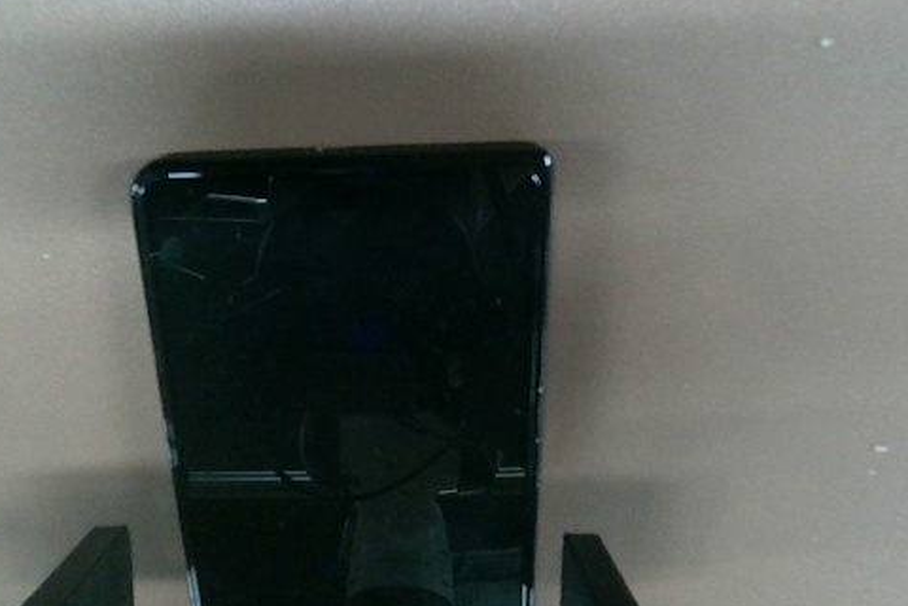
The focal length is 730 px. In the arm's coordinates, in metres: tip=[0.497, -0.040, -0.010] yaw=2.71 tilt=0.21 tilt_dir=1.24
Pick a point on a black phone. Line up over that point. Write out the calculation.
Black phone: at (350, 394)
Going straight down, the gripper lands at: (353, 549)
Error right in the image ≈ 0.002 m
Error up in the image ≈ 0.048 m
Image right, in the arm's axes = (cos(yaw), sin(yaw)) = (cos(2.71), sin(2.71)) = (-0.908, 0.418)
Image up, in the arm's axes = (-sin(yaw), cos(yaw)) = (-0.418, -0.908)
Move = error right * image right + error up * image up = 0.002 * (-0.908, 0.418) + 0.048 * (-0.418, -0.908) = (-0.022, -0.043) m
Goal = tip + move = (0.497, -0.040) + (-0.022, -0.043) = (0.475, -0.083) m
Distance to move = sqrt((-0.022)^2 + (-0.043)^2) = 0.048 m
Lined up before the move (within 0.02 m)? 0.048 >= 0.02, so no
